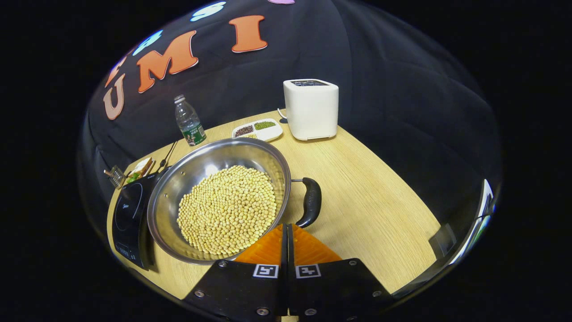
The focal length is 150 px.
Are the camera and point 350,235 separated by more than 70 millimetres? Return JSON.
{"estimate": true}

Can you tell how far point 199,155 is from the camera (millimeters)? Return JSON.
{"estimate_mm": 276}

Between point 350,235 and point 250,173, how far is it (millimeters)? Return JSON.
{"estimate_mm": 214}

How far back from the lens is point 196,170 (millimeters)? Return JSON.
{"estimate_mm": 275}

